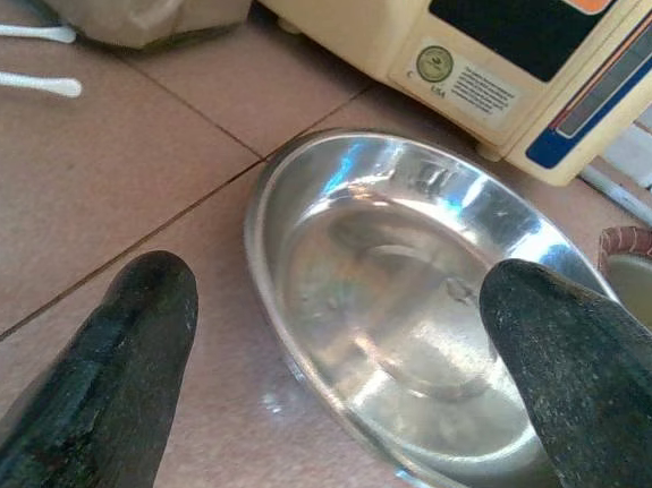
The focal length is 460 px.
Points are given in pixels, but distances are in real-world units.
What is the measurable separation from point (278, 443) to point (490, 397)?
8.8cm

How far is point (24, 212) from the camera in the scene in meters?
0.149

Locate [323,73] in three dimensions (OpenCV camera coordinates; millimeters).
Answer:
(-1, -108, 288)

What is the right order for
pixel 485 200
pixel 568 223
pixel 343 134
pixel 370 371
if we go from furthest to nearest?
pixel 568 223
pixel 485 200
pixel 343 134
pixel 370 371

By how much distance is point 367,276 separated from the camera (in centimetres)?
19.2

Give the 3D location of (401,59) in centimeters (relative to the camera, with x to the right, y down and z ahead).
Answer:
(4.2, -10.3, 25.5)

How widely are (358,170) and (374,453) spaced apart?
5.08 inches

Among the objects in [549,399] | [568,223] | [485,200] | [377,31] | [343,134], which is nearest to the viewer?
[549,399]

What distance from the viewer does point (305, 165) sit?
18.5cm

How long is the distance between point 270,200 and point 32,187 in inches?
3.29

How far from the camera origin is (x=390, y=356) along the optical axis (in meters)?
0.171

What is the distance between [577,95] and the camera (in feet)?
0.760

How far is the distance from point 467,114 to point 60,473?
255 mm

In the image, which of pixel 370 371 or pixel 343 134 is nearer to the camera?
pixel 370 371

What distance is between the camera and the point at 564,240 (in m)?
0.204

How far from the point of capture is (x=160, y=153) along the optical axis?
190 mm

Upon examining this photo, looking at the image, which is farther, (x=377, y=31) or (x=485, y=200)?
(x=377, y=31)

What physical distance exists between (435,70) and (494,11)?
3.9 centimetres

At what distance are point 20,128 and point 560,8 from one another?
23.8 centimetres

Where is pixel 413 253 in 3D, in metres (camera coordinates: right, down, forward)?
(0.041, 0.004, 0.214)

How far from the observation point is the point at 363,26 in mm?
254

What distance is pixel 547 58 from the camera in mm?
227

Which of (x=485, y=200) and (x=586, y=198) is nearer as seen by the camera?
(x=485, y=200)
